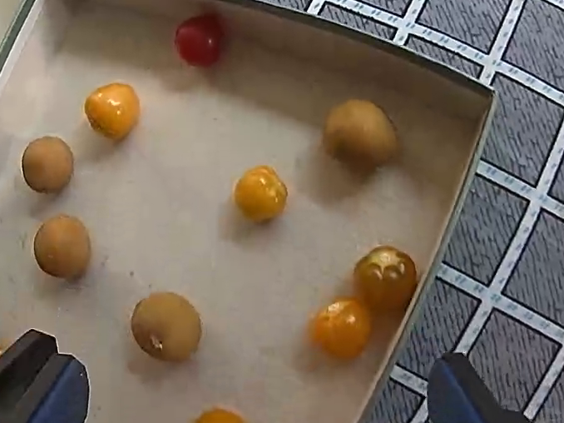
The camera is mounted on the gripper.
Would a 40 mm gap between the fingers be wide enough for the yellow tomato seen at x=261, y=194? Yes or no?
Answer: yes
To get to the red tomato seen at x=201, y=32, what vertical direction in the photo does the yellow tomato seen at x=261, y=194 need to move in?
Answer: up
